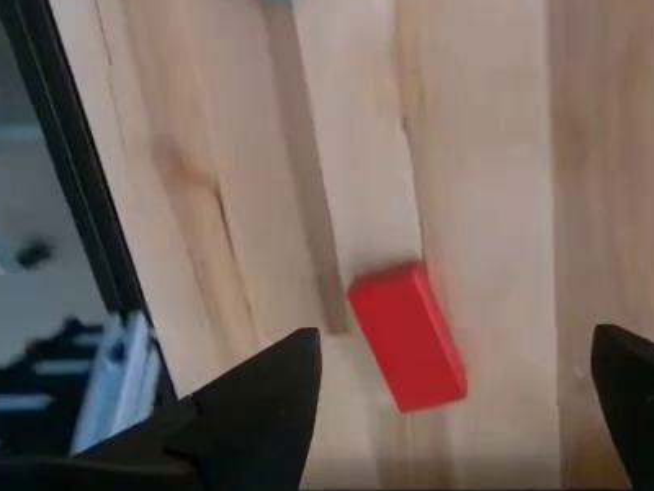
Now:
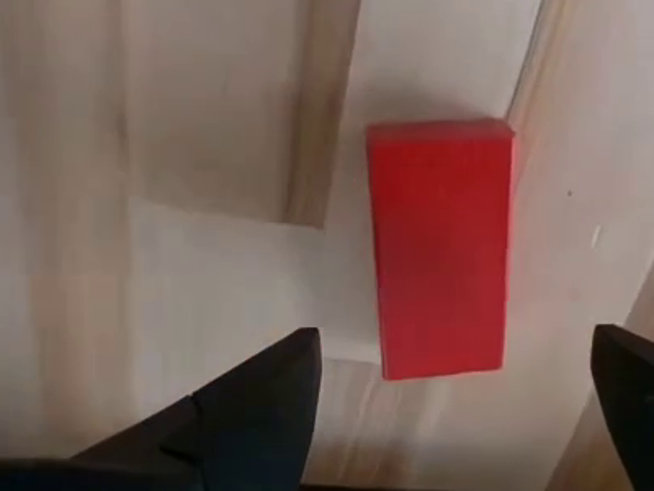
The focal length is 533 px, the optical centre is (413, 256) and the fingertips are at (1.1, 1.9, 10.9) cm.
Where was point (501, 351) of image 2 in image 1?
[461, 387]
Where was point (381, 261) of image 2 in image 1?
[373, 347]
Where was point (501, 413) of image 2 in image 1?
[501, 430]
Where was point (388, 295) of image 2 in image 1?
[383, 364]
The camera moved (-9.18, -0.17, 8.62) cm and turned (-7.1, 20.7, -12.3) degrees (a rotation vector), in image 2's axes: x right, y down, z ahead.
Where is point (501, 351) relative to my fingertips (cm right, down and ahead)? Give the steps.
Same point in image 1: (461, 387)
Lens distortion: small
With the camera's turn undone = (461, 387) rotated by (7.1, -20.7, 12.3) degrees = (244, 309)
Disparity in x = 244 - 501 = -257 px
Pixels from centre = 244 - 413 = -169 px
Depth = (focal length · move right - pixels from centre · move ahead) / disparity = (533 · (-9.18) - (-169) · 8.62) / (-257) = (-4892.94 - (-1456.78)) / (-257) = -3436.16 / (-257) = 13.4 cm
Right of the camera = (x - centre x) · depth / focal length = (501 - 413) · 13.4 / 533 = 2.2 cm
Down from the camera = (y - centre y) · depth / focal length = (351 - 256) · 13.4 / 533 = 2.4 cm
From the fingertips = (right, down, depth) - fingertips = (2.2, 2.4, 13.4) - (1.1, 1.9, 10.9) = (1.1, 0.5, 2.5) cm
If I closed now, would that point be between the fingertips? no
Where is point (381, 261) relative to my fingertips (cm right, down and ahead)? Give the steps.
Same point in image 1: (373, 347)
Lens distortion: small
With the camera's turn undone = (373, 347) rotated by (7.1, -20.7, 12.3) degrees = (154, 252)
Disparity in x = 154 - 381 = -227 px
Pixels from centre = 154 - 413 = -259 px
Depth = (focal length · move right - pixels from centre · move ahead) / disparity = (533 · (-9.18) - (-259) · 8.62) / (-227) = (-4892.94 - (-2232.58)) / (-227) = -2660.36 / (-227) = 11.7 cm
Right of the camera = (x - centre x) · depth / focal length = (381 - 413) · 11.7 / 533 = -0.7 cm
Down from the camera = (y - centre y) · depth / focal length = (261 - 256) · 11.7 / 533 = 0.1 cm
From the fingertips = (right, down, depth) - fingertips = (-0.7, 0.1, 11.7) - (1.1, 1.9, 10.9) = (-1.8, -1.8, 0.8) cm
If I closed now, would that point be between the fingertips? maybe
